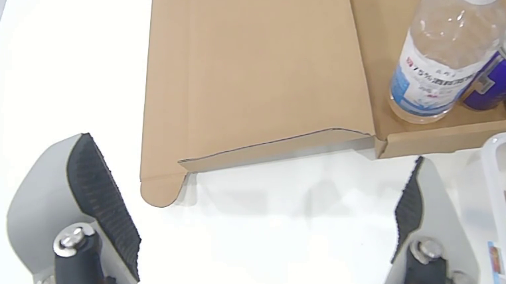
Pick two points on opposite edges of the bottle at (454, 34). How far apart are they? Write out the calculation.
Real span ≈ 6.5 cm
Edges: (414, 15), (493, 53)
Span in pixels = √((493 - 414)² + (53 - 15)²) = 88 px
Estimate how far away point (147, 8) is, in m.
0.464
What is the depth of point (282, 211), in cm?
34.8
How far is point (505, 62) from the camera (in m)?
0.259
